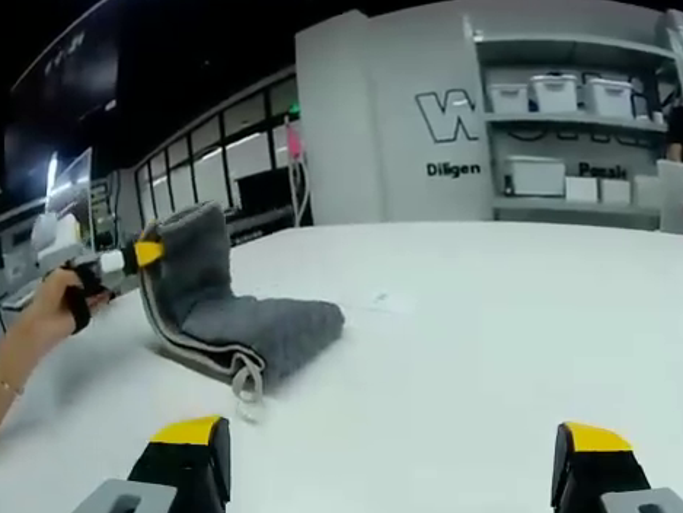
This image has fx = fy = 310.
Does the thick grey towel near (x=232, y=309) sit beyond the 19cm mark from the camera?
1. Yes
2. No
1
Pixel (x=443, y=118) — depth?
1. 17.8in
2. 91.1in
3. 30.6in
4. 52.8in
2
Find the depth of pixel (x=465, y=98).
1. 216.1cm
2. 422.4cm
1
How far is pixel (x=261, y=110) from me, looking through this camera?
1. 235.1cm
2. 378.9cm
2
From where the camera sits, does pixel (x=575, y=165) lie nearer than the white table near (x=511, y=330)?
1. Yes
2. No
2
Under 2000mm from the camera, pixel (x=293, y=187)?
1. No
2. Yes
1
